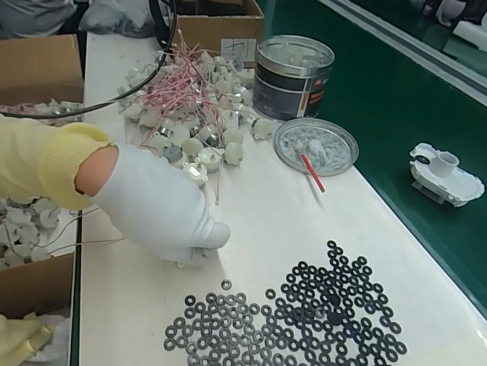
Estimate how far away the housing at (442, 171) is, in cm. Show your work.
Endpoints: (410, 152), (479, 197)
Physical span: about 11.9 cm
Span in the image = sqrt((479 - 410)^2 + (197 - 152)^2) = 82 px
Focal length: about 290 px
Distance from the camera = focal length * physical span / span in the image = 290 * 11.9 / 82 = 42.1 cm
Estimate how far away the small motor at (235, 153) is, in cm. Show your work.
Endpoints: (234, 141), (234, 165)
Physical span: about 3.4 cm
Span in the image = 165 - 141 = 24 px
Distance from the camera = focal length * physical span / span in the image = 290 * 3.4 / 24 = 41.1 cm
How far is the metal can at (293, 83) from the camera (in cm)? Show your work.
Endpoints: (288, 34), (288, 120)
Physical span: about 15.4 cm
Span in the image = 120 - 34 = 86 px
Distance from the camera = focal length * physical span / span in the image = 290 * 15.4 / 86 = 51.9 cm
